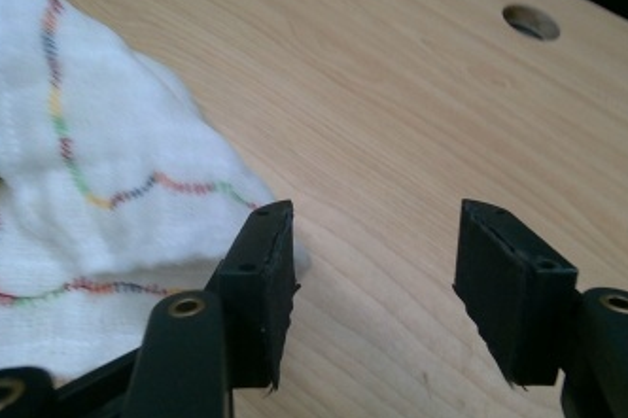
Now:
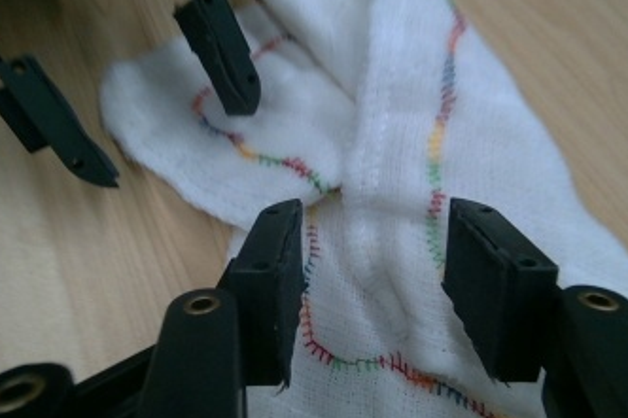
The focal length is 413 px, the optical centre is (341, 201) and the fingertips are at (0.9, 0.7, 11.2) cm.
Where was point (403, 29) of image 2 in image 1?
[0, 21]
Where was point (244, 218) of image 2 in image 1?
out of view
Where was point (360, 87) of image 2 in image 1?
out of view
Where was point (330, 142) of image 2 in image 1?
out of view
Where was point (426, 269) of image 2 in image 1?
[72, 199]
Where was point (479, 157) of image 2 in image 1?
[92, 102]
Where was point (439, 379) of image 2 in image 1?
[118, 280]
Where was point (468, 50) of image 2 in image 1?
[67, 22]
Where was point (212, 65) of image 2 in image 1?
out of view
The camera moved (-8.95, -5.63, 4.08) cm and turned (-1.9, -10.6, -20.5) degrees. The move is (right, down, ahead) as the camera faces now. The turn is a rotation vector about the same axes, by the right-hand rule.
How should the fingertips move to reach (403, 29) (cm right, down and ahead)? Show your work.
In image 1: (0, 21)
Lens distortion: small
With the camera's turn undone = (0, 21) rotated by (1.9, 10.6, 20.5) degrees = (182, -61)
Parallax in x = 182 - 403 = -221 px
Pixels from centre = 182 - 341 = -159 px
Depth = (focal length * move right - pixels from centre * move ahead) / parallax = (413 * (-8.95) - (-159) * 4.08) / (-221) = (-3696.35 - (-648.72)) / (-221) = -3047.63 / (-221) = 13.8 cm
Right of the camera = (x - centre x) * depth / focal length = (403 - 341) * 13.8 / 413 = 2.1 cm
Down from the camera = (y - centre y) * depth / focal length = (29 - 201) * 13.8 / 413 = -5.7 cm
Offset = (right, down, depth) - fingertips = (2.1, -5.7, 13.8) - (0.9, 0.7, 11.2) = (1.2, -6.4, 2.6) cm
Between the fingers? no
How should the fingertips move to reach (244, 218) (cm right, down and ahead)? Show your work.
In image 1: out of view, so can't triangulate
Depth by eye ≈ 12.9 cm
Right of the camera = (x - centre x) * depth / focal length = (244 - 341) * 12.9 / 413 = -3.0 cm
Down from the camera = (y - centre y) * depth / focal length = (218 - 201) * 12.9 / 413 = 0.5 cm
Offset = (right, down, depth) - fingertips = (-3.0, 0.5, 12.9) - (0.9, 0.7, 11.2) = (-3.9, -0.2, 1.7) cm
Between the fingers? no
